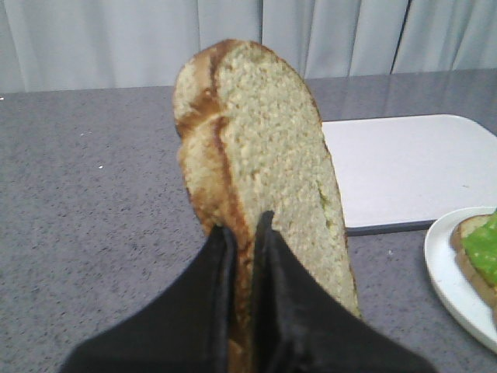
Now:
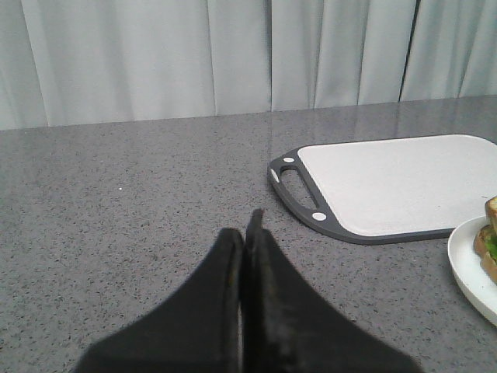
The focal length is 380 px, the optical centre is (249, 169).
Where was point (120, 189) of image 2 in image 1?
[101, 167]
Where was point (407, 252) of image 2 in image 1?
[385, 245]
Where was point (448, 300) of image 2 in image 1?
[420, 297]
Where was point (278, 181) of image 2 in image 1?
hidden
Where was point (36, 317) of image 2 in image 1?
[12, 311]
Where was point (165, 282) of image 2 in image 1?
[144, 274]
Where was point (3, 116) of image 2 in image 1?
out of view
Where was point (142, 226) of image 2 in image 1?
[122, 210]
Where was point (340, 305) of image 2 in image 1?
hidden
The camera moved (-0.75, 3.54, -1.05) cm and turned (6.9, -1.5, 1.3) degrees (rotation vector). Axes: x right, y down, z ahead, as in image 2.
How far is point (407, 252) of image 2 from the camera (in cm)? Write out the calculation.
Same point in image 1: (385, 245)
Lens distortion: small
Without the rotation = (385, 245) rotated by (-6.9, 1.5, -1.3) degrees = (403, 292)
Parallax in y = 292 - 252 = 40 px
Pixels from centre = 292 - 169 = 123 px
Depth = (focal length * move down - pixels from centre * move ahead) / parallax = (380 * 3.54 - 123 * (-1.05)) / 40 = (1345.2 - (-129.15)) / 40 = 1474.35 / 40 = 36.9 cm
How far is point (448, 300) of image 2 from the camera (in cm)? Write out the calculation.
Same point in image 1: (420, 297)
Lens distortion: small
Without the rotation = (420, 297) rotated by (-6.9, 1.5, -1.3) degrees = (445, 348)
Parallax in y = 348 - 300 = 48 px
Pixels from centre = 348 - 169 = 179 px
Depth = (focal length * move down - pixels from centre * move ahead) / parallax = (380 * 3.54 - 179 * (-1.05)) / 48 = (1345.2 - (-187.95)) / 48 = 1533.15 / 48 = 31.9 cm
